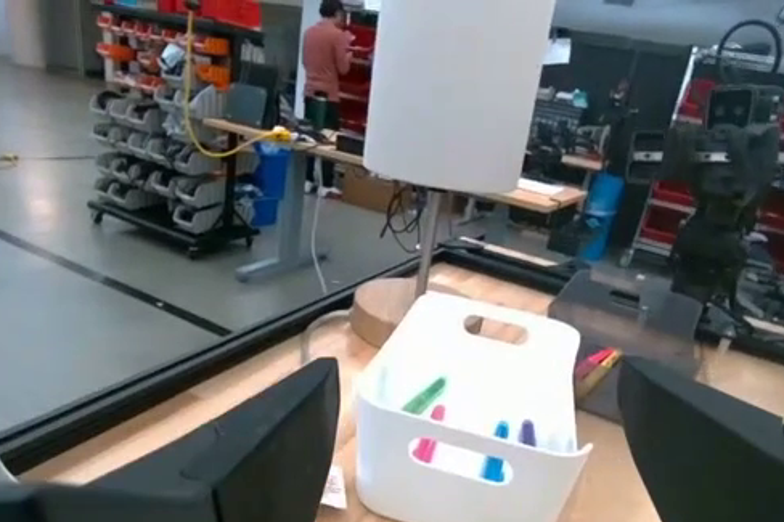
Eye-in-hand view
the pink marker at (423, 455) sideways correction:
0.018 m left.
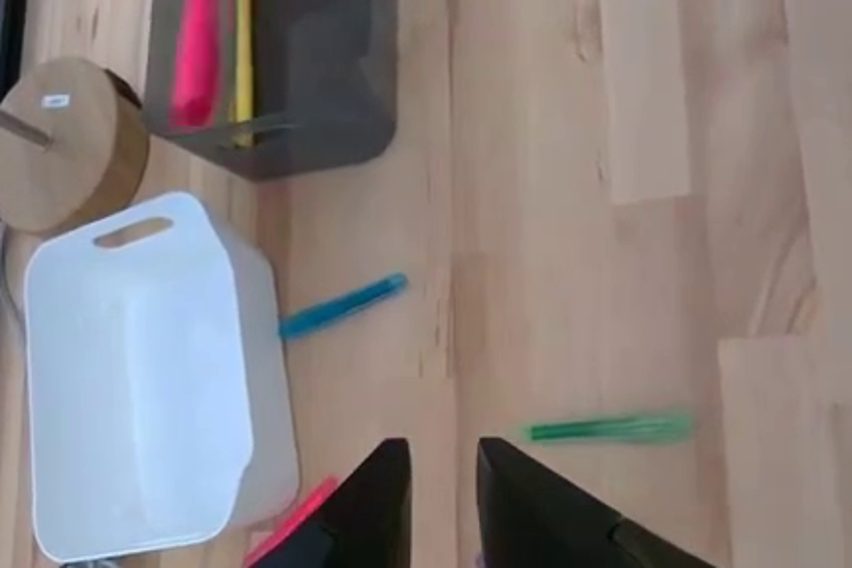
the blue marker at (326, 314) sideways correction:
0.051 m left.
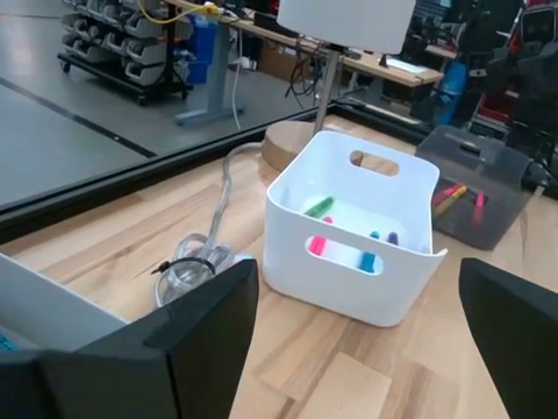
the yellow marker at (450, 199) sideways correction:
0.133 m right.
